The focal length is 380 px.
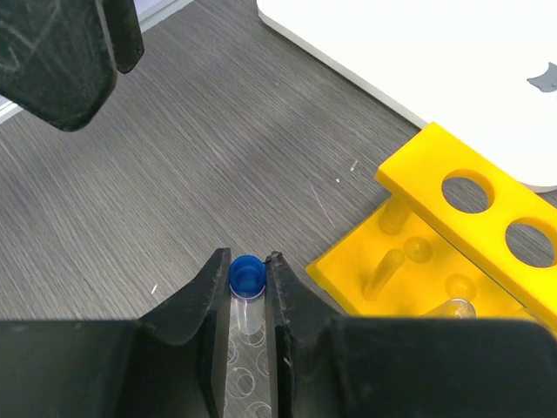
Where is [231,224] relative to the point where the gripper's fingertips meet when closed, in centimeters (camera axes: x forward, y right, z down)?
(11.7, -2.1, -0.9)

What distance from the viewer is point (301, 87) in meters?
0.316

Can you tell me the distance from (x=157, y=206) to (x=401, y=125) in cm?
19.5

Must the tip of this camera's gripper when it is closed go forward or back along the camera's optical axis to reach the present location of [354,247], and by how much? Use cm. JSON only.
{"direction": "forward", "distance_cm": 9.0}

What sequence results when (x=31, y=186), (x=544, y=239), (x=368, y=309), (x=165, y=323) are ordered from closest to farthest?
(x=165, y=323), (x=368, y=309), (x=544, y=239), (x=31, y=186)

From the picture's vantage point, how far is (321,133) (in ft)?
0.969

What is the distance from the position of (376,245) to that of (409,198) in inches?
2.80

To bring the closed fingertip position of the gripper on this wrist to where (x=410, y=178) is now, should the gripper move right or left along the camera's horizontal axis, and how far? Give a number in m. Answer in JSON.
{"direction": "right", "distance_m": 0.072}

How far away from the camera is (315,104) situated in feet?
1.009

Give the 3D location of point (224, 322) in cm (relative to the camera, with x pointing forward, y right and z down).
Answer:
(9.8, -1.4, 3.0)

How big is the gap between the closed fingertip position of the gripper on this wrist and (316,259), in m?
0.104

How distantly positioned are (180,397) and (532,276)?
0.487ft

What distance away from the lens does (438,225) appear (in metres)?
0.169

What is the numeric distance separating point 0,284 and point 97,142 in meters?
0.129

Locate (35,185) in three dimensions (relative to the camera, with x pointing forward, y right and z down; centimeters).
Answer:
(28.8, -19.5, -1.9)

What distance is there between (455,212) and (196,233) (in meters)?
0.167

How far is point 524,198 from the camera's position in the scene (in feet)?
0.544

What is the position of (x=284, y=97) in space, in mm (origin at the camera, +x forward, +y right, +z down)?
(312, 4, -91)

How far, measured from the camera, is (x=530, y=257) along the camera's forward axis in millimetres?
247

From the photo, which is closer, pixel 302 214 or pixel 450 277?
pixel 450 277

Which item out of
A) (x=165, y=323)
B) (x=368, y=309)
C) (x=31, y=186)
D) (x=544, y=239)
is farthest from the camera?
(x=31, y=186)

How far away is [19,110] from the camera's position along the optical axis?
0.331 meters

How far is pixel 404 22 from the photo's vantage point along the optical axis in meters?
0.338

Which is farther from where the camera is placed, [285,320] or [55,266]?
[55,266]

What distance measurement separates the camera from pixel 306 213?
0.266 metres

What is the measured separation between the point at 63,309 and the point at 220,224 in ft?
0.397

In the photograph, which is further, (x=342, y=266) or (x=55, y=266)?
(x=55, y=266)
